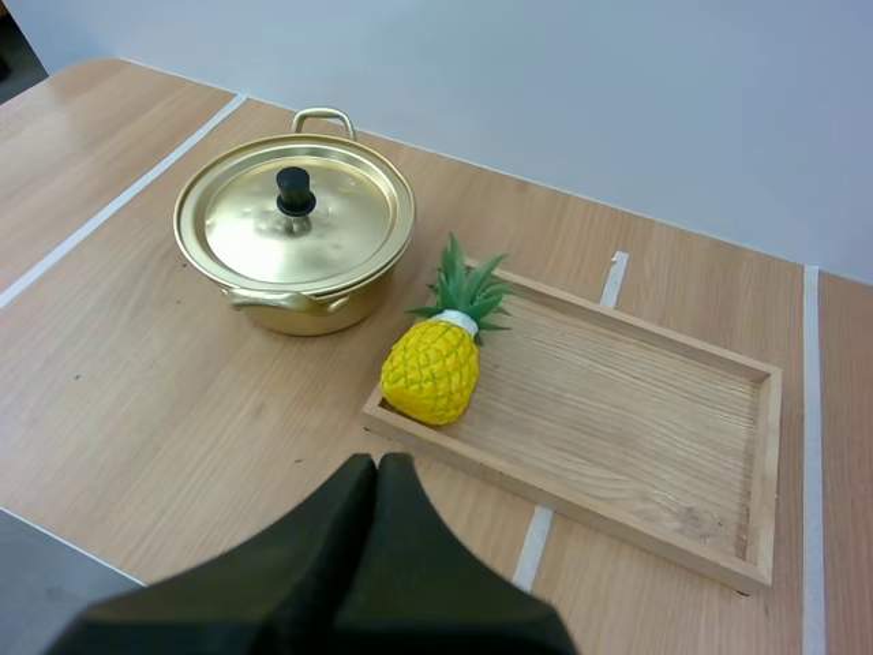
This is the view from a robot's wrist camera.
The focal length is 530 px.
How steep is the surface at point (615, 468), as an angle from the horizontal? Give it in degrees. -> 0
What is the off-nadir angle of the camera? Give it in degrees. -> 36
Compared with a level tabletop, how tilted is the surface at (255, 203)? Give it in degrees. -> 7
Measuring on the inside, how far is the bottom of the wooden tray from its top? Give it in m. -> 0.016
